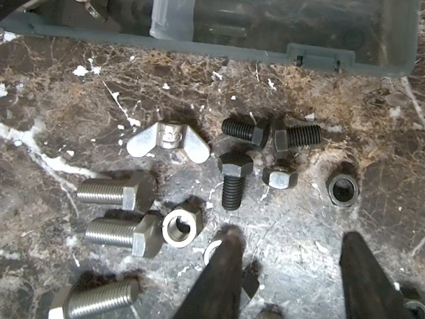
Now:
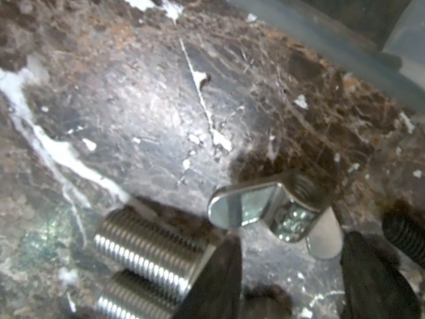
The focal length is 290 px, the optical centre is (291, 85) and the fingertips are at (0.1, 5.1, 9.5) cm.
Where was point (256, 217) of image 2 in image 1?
[151, 144]
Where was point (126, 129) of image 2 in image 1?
[87, 136]
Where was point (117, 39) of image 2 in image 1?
[74, 93]
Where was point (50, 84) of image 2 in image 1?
[46, 129]
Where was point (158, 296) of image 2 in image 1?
[117, 219]
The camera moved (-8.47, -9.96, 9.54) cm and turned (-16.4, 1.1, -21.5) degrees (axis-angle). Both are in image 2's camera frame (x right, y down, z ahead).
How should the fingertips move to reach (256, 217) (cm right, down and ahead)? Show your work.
Same point in image 1: (151, 144)
Lens distortion: small
Without the rotation = (151, 144) rotated by (16.4, -1.1, 21.5) degrees = (146, 5)
Parallax in y = 5 - 217 = -212 px
Pixels from centre = 5 - 85 = -80 px
Depth = (focal length * move down - pixels from centre * move ahead) / parallax = (290 * (-9.96) - (-80) * 9.54) / (-212) = (-2888.4 - (-763.2)) / (-212) = -2125.2 / (-212) = 10.0 cm
Right of the camera: about -1.2 cm
Down from the camera: about 4.3 cm
Offset = (right, down, depth) - fingertips = (-1.2, 4.3, 10.0) - (0.1, 5.1, 9.5) = (-1.3, -0.8, 0.5) cm
Between the fingers? maybe
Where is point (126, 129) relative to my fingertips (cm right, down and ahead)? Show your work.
Same point in image 1: (87, 136)
Lens distortion: small
Without the rotation = (87, 136) rotated by (16.4, -1.1, 21.5) degrees = (84, -29)
Parallax in y = -29 - 129 = -158 px
Pixels from centre = -29 - 85 = -114 px
Depth = (focal length * move down - pixels from centre * move ahead) / parallax = (290 * (-9.96) - (-114) * 9.54) / (-158) = (-2888.4 - (-1087.56)) / (-158) = -1800.84 / (-158) = 11.4 cm
Right of the camera = (x - centre x) * depth / focal length = (126 - 291) * 11.4 / 290 = -6.5 cm
Down from the camera = (y - centre y) * depth / focal length = (129 - 85) * 11.4 / 290 = 1.7 cm
Offset = (right, down, depth) - fingertips = (-6.5, 1.7, 11.4) - (0.1, 5.1, 9.5) = (-6.6, -3.4, 1.9) cm
Between the fingers? no
